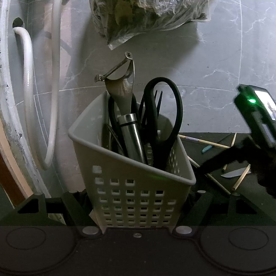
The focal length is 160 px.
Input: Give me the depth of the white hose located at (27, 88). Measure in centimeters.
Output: The depth is 21.5 centimeters.
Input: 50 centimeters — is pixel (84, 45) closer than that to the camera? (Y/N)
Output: Y
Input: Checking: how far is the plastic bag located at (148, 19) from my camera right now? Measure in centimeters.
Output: 21.4 centimeters, roughly.
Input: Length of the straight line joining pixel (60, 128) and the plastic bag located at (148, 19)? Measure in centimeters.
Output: I'd say 39.1 centimeters.
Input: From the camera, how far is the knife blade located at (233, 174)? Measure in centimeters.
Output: The depth is 29.5 centimeters.
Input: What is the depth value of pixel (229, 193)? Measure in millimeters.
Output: Roughly 251 millimeters from the viewpoint.
